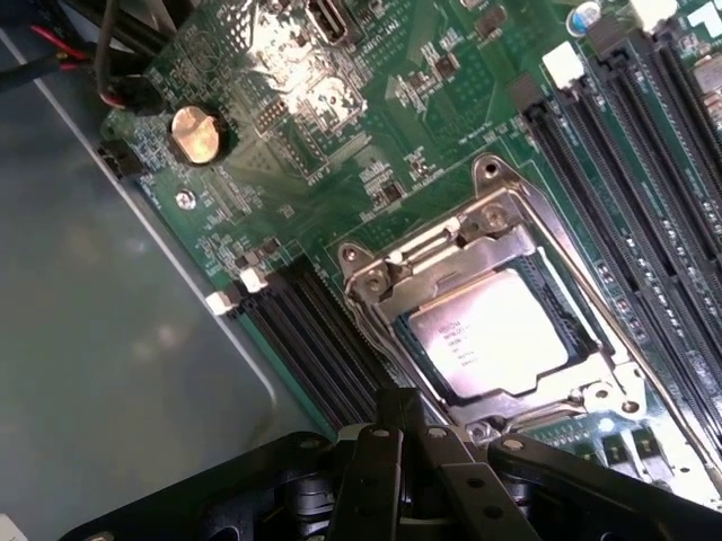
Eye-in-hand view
Query: Need the closer of the pale square cpu @ (487, 336) and the spot at pixel (536, 100) to the camera.
Result: the spot at pixel (536, 100)
Query: distance from camera to the silvery metal cpu cover @ (389, 274)? (Unit: cm)
Result: approximately 15.4 cm
Query: Work out how far the spot at pixel (177, 307) is from the camera's viewpoint. (Unit: cm)
Result: approximately 17.2 cm
Query: Please tell me the depth of the spot at pixel (526, 391) as seen from the camera. (Unit: cm)
Result: approximately 15.3 cm
Query: Can you tell how far the spot at pixel (481, 357) is from the camera? (Unit: cm)
Result: approximately 15.2 cm
